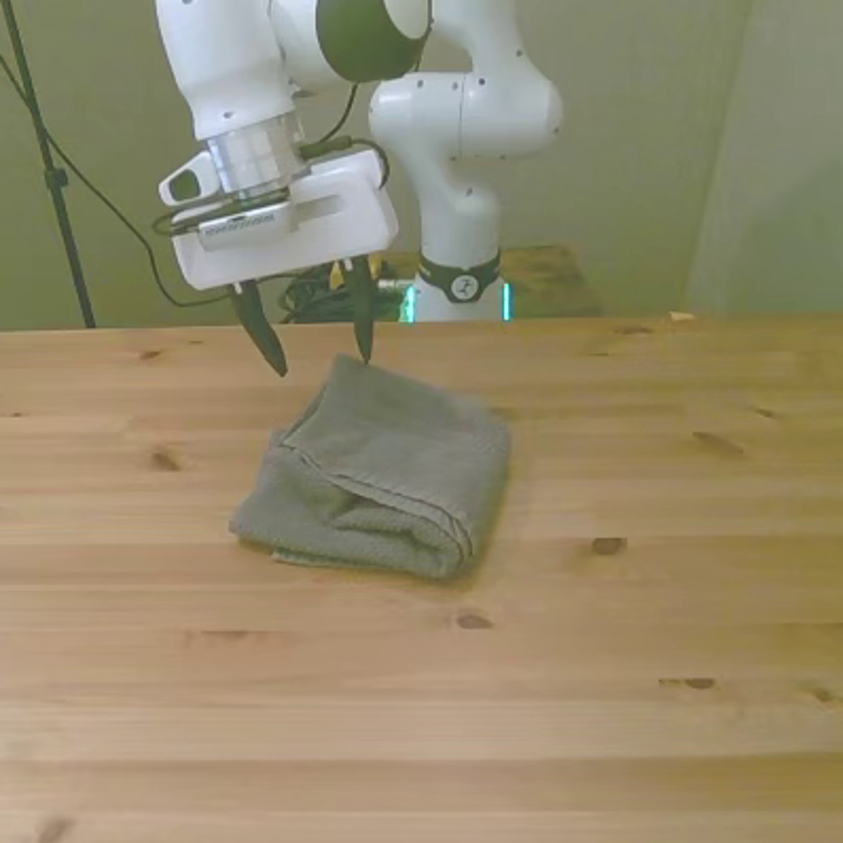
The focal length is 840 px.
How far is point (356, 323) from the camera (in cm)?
73.4
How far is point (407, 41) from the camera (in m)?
0.647
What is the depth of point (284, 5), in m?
0.673
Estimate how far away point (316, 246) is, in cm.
70.6
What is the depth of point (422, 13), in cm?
65.3
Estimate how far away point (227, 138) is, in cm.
66.0
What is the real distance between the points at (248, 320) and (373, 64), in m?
0.248
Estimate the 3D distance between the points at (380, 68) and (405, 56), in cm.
2.3
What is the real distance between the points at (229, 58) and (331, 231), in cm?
15.6
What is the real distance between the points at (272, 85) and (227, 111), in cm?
4.2
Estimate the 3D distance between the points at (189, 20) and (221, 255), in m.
0.193
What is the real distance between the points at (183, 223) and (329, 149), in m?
0.146
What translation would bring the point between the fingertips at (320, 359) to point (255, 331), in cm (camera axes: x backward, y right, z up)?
0.5, -6.0, 2.5
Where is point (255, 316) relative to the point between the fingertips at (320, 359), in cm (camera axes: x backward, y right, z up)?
1.2, -6.0, 3.8
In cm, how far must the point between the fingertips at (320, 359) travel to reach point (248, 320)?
7.5
